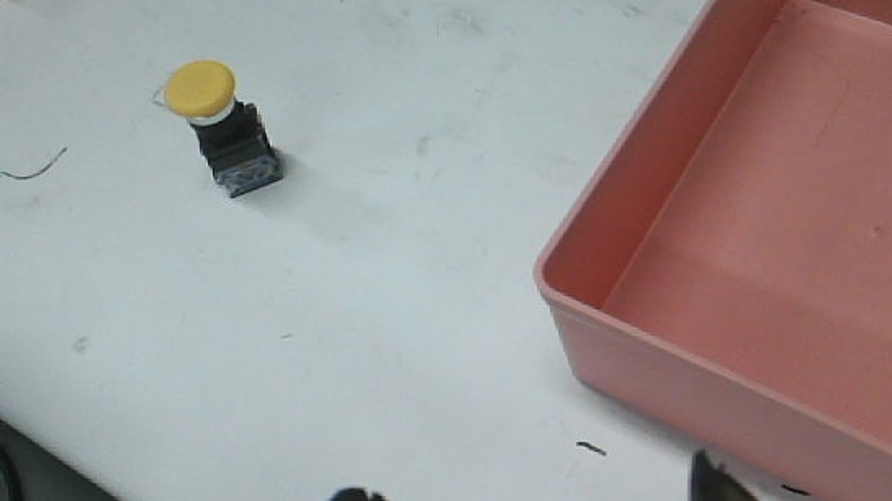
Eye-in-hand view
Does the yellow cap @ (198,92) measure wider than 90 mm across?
Nope
